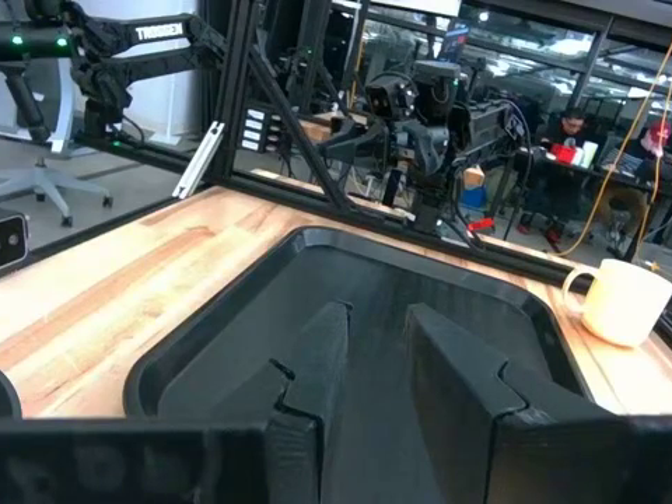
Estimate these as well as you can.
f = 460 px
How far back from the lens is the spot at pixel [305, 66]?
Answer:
207.3 cm.
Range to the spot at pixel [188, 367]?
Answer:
36.4 cm.
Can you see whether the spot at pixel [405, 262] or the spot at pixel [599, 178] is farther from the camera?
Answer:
The spot at pixel [599, 178].
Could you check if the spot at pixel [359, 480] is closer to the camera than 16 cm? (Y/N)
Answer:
N.
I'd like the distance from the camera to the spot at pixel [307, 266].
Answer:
59.7 cm.
